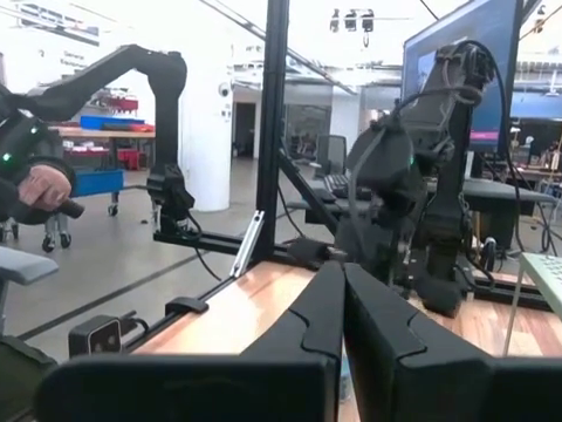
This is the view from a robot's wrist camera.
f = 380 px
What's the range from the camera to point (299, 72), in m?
About 4.637 meters
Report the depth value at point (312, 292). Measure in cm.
About 8.1 centimeters
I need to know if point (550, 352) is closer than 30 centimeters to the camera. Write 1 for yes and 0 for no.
0
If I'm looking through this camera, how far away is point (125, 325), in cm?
About 46.4 centimeters
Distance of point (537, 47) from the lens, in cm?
About 403.9 centimeters
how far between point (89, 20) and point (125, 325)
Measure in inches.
About 204.6 inches
